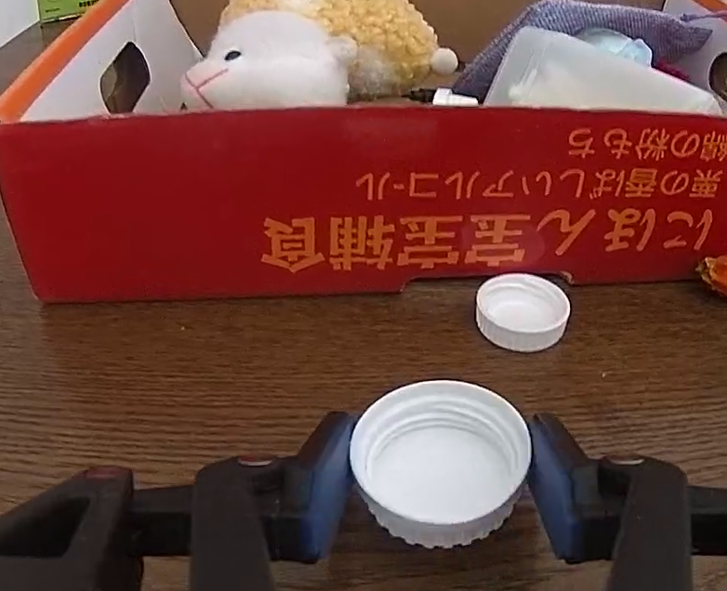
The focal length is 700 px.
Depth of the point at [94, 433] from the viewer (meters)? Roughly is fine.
About 0.19 m.
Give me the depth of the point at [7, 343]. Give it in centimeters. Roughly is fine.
Depth: 22 cm.
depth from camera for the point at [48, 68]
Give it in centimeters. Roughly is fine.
Approximately 23 cm.
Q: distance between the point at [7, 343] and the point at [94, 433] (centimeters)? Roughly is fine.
I get 6 cm.
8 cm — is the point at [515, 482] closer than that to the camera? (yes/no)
No.
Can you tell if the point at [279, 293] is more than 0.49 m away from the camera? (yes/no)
No.
